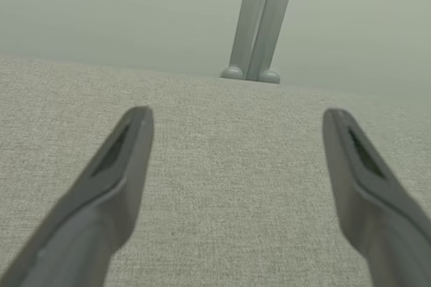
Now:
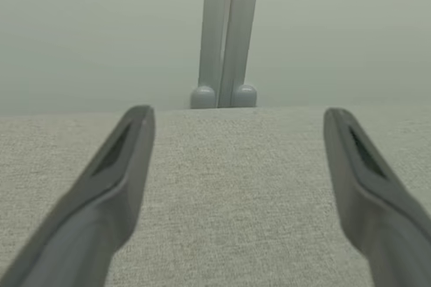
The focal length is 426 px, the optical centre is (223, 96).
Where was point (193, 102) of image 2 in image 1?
[223, 77]
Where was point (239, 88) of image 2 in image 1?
[264, 72]
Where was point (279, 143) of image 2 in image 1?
[296, 109]
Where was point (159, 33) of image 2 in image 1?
[201, 15]
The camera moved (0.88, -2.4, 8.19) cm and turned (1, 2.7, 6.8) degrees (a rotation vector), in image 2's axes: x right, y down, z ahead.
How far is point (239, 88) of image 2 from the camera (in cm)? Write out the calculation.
Match in image 1: (264, 72)
Lens distortion: small
With the camera's turn undone = (264, 72) rotated by (-1, -2.7, -6.8) degrees = (241, 76)
Shift in y = 76 - 88 = -12 px
Pixels from centre = 76 - 96 = -20 px
Depth = (focal length * move down - pixels from centre * move ahead) / shift = (426 * (-2.4) - (-20) * 8.19) / (-12) = (-1022.4 - (-163.8)) / (-12) = -858.6 / (-12) = 71.5 cm
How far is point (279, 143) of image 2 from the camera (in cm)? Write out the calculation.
Match in image 1: (296, 109)
Lens distortion: small
With the camera's turn undone = (296, 109) rotated by (-1, -2.7, -6.8) degrees = (277, 109)
Shift in y = 109 - 143 = -34 px
Pixels from centre = 109 - 96 = 13 px
Depth = (focal length * move down - pixels from centre * move ahead) / shift = (426 * (-2.4) - 13 * 8.19) / (-34) = (-1022.4 - 106.47) / (-34) = -1128.87 / (-34) = 33.2 cm
